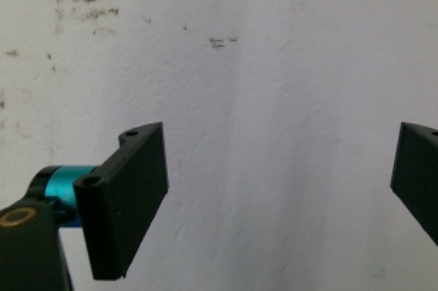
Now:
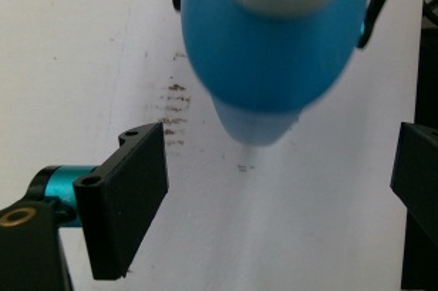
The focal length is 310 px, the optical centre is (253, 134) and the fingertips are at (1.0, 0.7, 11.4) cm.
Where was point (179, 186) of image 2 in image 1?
[120, 81]
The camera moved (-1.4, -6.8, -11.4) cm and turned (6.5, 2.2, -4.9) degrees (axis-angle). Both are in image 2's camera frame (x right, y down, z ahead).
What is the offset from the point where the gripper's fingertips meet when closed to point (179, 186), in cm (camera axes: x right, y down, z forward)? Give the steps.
In image 1: (120, 81)
Lens distortion: small
With the camera's turn undone = (120, 81) rotated by (-6.5, -2.2, 4.9) degrees = (111, 104)
Disparity in y = 104 - 186 = -82 px
Pixels from centre = 104 - 134 = -30 px
Depth = (focal length * move down - pixels from centre * move ahead) / disparity = (310 * (-6.8) - (-30) * (-11.4)) / (-82) = (-2108 - 342) / (-82) = -2450 / (-82) = 29.9 cm
Right of the camera = (x - centre x) * depth / focal length = (179 - 253) * 29.9 / 310 = -7.1 cm
Down from the camera = (y - centre y) * depth / focal length = (186 - 134) * 29.9 / 310 = 5.0 cm
From the fingertips = (right, down, depth) - fingertips = (-7.1, 5.0, 29.9) - (1.0, 0.7, 11.4) = (-8.1, 4.3, 18.5) cm
If I closed now, would that point be between the fingertips? no
